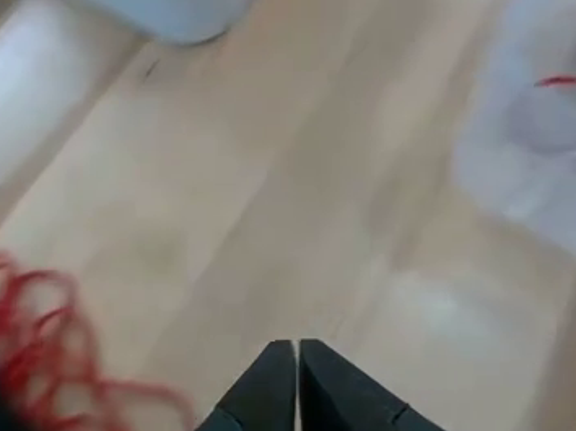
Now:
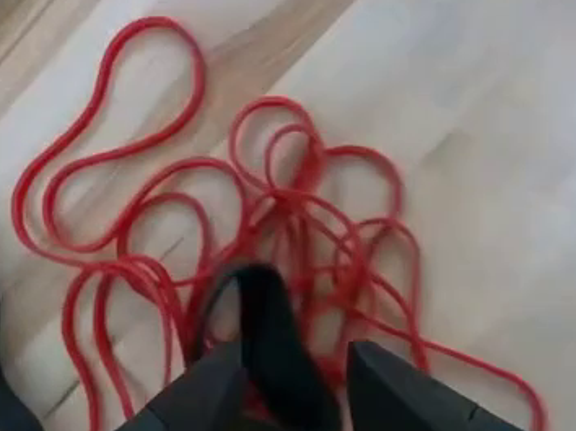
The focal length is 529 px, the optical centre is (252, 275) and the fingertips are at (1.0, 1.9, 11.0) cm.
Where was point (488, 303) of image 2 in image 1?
[139, 347]
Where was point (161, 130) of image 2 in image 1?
out of view
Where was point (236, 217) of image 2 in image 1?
out of view
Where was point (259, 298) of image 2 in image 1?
out of view
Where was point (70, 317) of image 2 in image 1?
out of view
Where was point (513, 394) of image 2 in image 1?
[167, 402]
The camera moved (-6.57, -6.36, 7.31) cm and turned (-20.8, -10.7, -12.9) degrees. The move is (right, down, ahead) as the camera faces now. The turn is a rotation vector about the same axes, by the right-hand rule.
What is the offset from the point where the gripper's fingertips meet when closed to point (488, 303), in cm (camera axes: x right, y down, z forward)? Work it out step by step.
In image 1: (139, 347)
Lens distortion: small
Without the rotation = (139, 347) rotated by (20.8, 10.7, 12.9) degrees = (247, 138)
Disparity in x = 247 - 488 = -241 px
Pixels from centre = 247 - 252 = -5 px
Depth = (focal length * move right - pixels from centre * move ahead) / disparity = (529 * (-6.57) - (-5) * 7.31) / (-241) = (-3475.53 - (-36.55)) / (-241) = -3438.98 / (-241) = 14.3 cm
Right of the camera = (x - centre x) * depth / focal length = (488 - 252) * 14.3 / 529 = 6.4 cm
Down from the camera = (y - centre y) * depth / focal length = (303 - 275) * 14.3 / 529 = 0.8 cm
From the fingertips = (right, down, depth) - fingertips = (6.4, 0.8, 14.3) - (1.0, 1.9, 11.0) = (5.4, -1.1, 3.3) cm
Between the fingers? no
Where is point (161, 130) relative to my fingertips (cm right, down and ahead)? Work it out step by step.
In image 1: out of view, so can't triangulate
Depth: about 15.6 cm
Right of the camera = (x - centre x) * depth / focal length = (161 - 252) * 15.6 / 529 = -2.7 cm
Down from the camera = (y - centre y) * depth / focal length = (130 - 275) * 15.6 / 529 = -4.3 cm
From the fingertips = (right, down, depth) - fingertips = (-2.7, -4.3, 15.6) - (1.0, 1.9, 11.0) = (-3.7, -6.2, 4.6) cm
Between the fingers? no
